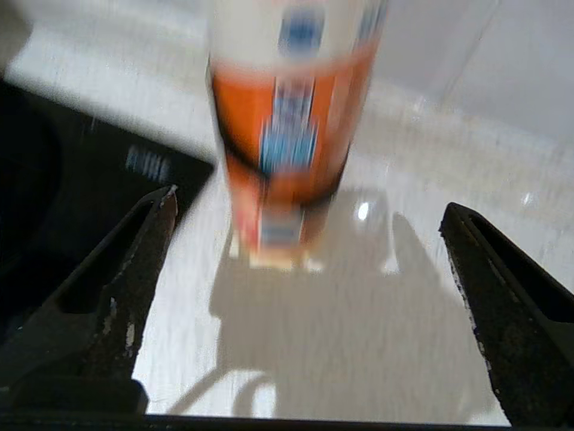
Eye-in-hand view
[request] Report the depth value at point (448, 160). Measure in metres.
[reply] Depth: 0.243 m.
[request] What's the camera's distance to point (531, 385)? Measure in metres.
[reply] I'd estimate 0.077 m.
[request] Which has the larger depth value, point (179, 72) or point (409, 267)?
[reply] Point (179, 72) is deeper.
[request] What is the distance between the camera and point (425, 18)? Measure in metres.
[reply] It's about 0.227 m away.
